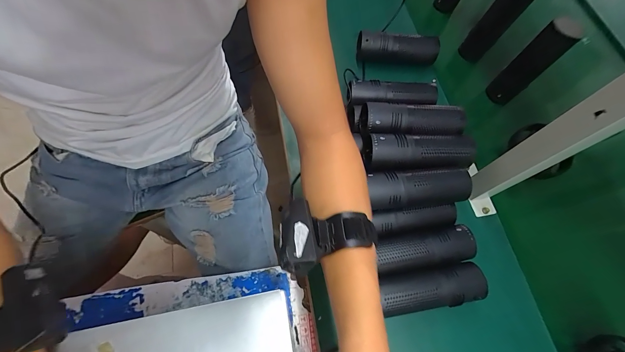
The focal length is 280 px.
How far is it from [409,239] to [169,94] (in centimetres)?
38.7

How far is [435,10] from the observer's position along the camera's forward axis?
75.0 cm

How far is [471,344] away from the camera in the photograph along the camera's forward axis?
436 mm

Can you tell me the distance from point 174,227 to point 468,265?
0.485 m

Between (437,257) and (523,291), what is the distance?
0.568 feet

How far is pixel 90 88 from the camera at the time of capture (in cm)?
28.4

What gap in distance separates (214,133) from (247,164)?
8.4 cm

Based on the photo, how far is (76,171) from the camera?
40.6cm

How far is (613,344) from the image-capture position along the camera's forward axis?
15.78 inches

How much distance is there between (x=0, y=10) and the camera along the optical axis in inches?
7.38

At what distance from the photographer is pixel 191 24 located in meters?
0.248

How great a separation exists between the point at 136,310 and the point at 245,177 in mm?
257

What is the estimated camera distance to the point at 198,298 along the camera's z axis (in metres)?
0.434

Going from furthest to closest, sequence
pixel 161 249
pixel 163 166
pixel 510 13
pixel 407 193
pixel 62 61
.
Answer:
pixel 161 249 → pixel 510 13 → pixel 163 166 → pixel 407 193 → pixel 62 61

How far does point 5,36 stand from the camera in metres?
0.200

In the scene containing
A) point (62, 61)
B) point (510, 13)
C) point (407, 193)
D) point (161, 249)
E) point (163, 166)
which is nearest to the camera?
point (62, 61)

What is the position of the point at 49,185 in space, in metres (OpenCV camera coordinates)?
(-0.403, 0.015, 0.434)

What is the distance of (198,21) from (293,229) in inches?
7.99

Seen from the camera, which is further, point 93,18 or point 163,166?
point 163,166

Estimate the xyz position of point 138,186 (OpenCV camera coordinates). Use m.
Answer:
(-0.266, 0.015, 0.431)

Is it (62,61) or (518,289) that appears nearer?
(62,61)

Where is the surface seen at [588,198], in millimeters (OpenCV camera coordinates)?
(675, 54, 692)

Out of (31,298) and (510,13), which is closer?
(31,298)
